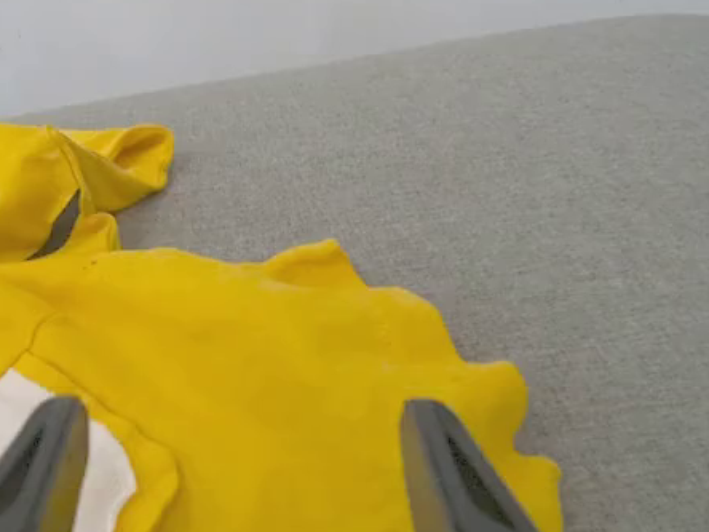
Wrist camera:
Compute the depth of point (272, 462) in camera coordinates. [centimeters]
Point (272, 462) lies at roughly 17.9 centimetres from the camera.
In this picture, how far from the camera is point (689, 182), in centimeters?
The depth of point (689, 182) is 29.5 centimetres.
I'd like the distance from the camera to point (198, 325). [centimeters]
Point (198, 325) is at a depth of 20.0 centimetres.
